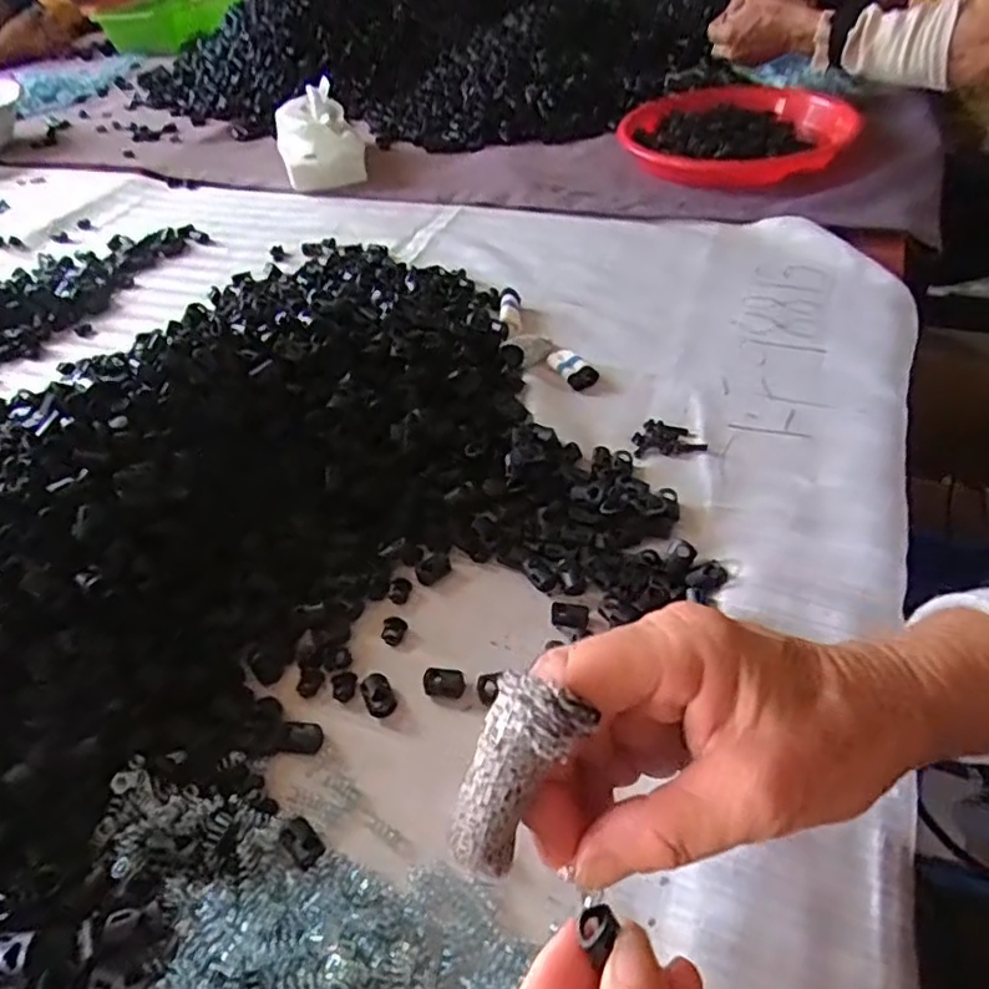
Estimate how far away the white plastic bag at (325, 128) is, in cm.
81.4
